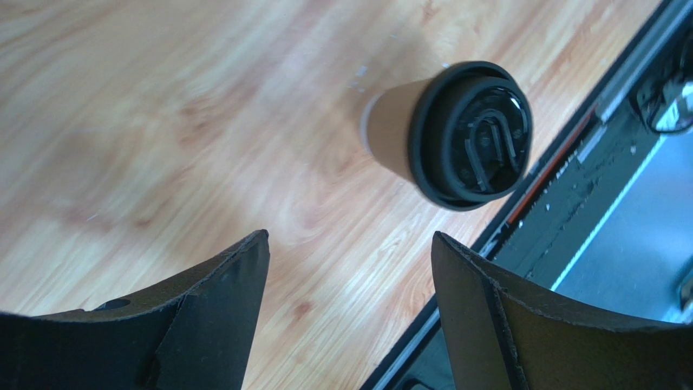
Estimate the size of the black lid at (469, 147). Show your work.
Real span ≈ 8.5 cm
Endpoints: (469, 62), (469, 209)
Span in the image = 209 - 62 = 147 px
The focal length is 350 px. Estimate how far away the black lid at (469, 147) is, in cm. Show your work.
Depth = focal length * real span / span in the image = 350 * 8.5 / 147 = 20.2 cm
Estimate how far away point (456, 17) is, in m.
0.289
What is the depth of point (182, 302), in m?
0.076
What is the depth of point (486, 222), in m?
0.368
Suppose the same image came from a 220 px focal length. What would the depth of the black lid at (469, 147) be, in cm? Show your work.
Depth = focal length * real span / span in the image = 220 * 8.5 / 147 = 12.7 cm
